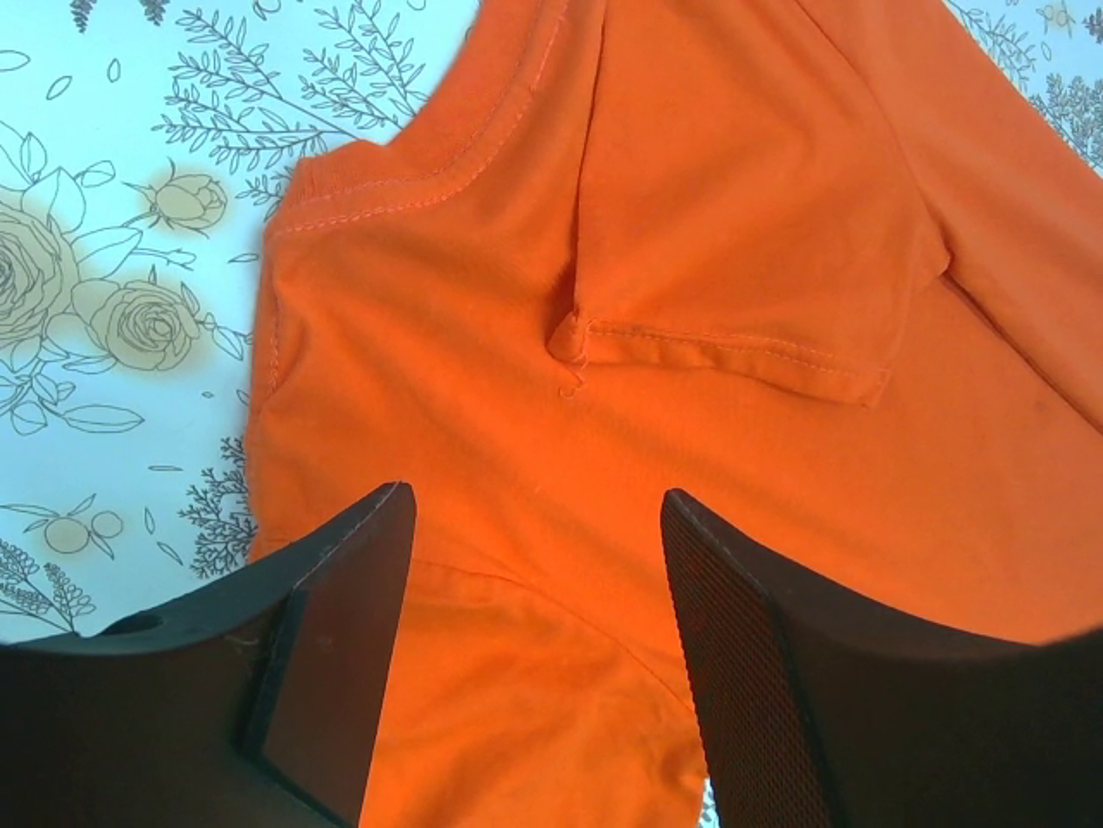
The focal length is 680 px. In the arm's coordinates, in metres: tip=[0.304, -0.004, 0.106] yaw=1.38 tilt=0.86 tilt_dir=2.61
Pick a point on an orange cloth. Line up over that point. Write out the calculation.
Orange cloth: pixel (760, 257)
Spot straight below the gripper: (444, 455)
Offset right in the picture ~ 0.121 m
Offset up in the picture ~ 0.071 m
Picture right, in the arm's axes = (cos(yaw), sin(yaw)) = (cos(1.38), sin(1.38)) = (0.190, 0.982)
Picture up, in the arm's axes = (-sin(yaw), cos(yaw)) = (-0.982, 0.190)
Move = offset right * picture right + offset up * picture up = 0.121 * (0.190, 0.982) + 0.071 * (-0.982, 0.190) = (-0.047, 0.132) m
Goal = tip + move = (0.304, -0.004) + (-0.047, 0.132) = (0.257, 0.128) m
Distance to move = sqrt((-0.047)**2 + 0.132**2) = 0.140 m
Lined up already (within 0.02 m)? 0.140 >= 0.02, so no
